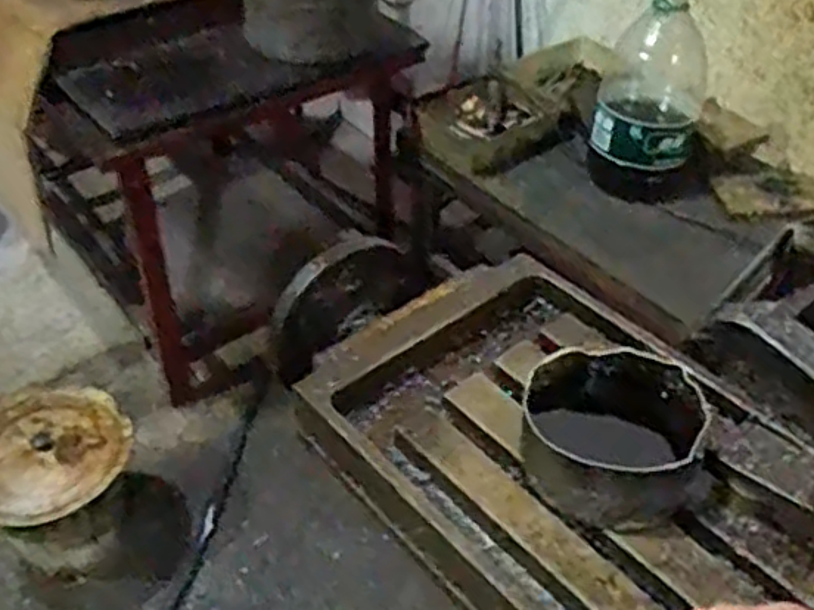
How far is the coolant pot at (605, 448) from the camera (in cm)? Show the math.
Opposite edges: (521, 437), (709, 437)
True span ≈ 11.9 cm
Apparent span = 709 − 521 = 188 px
Focal length ≈ 860 px
Depth = focal length × true span / apparent span = 860 × 11.9 / 188 = 54.4 cm
